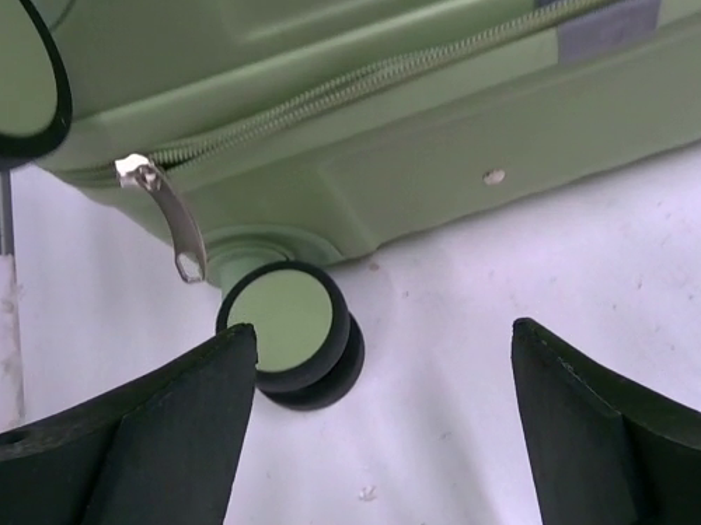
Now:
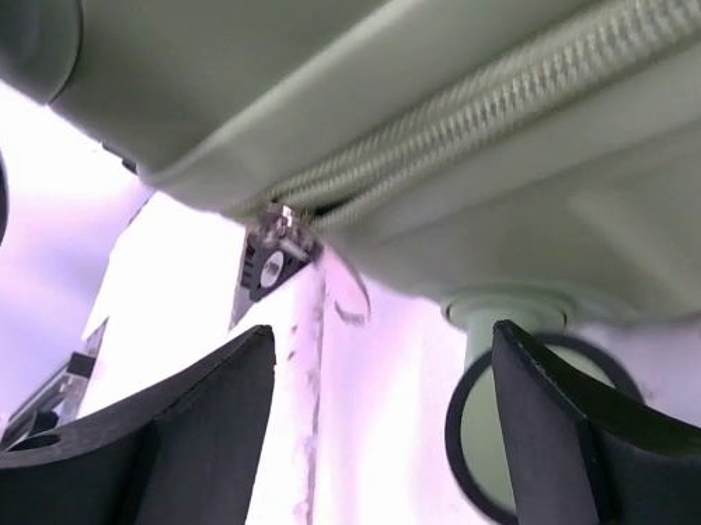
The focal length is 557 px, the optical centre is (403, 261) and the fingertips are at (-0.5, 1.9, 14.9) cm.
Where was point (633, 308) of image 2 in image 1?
[338, 253]
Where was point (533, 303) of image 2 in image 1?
[267, 250]
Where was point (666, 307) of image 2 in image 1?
[356, 250]
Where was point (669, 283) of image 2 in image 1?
[361, 232]
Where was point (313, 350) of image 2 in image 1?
[8, 341]
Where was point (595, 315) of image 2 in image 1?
[308, 256]
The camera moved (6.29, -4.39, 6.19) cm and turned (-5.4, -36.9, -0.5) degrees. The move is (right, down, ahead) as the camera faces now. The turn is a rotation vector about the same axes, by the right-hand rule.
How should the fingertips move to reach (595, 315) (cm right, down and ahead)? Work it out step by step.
Match in image 1: (308, 256)
Lens distortion: small
With the camera's turn undone = (308, 256) rotated by (5.4, 36.9, 0.5) degrees = (691, 199)
Shift in y = 199 - 315 = -116 px
Pixels from centre = 199 - 261 = -62 px
Depth = (focal length · move down - pixels from centre · move ahead) / shift = (557 · (-4.39) - (-62) · 6.19) / (-116) = (-2445.23 - (-383.78)) / (-116) = -2061.45 / (-116) = 17.8 cm
Right of the camera = (x - centre x) · depth / focal length = (595 - 403) · 17.8 / 557 = 6.1 cm
Down from the camera = (y - centre y) · depth / focal length = (315 - 261) · 17.8 / 557 = 1.7 cm
From the fingertips = (right, down, depth) - fingertips = (6.1, 1.7, 17.8) - (-0.5, 1.9, 14.9) = (6.6, -0.2, 2.9) cm
Between the fingers? no
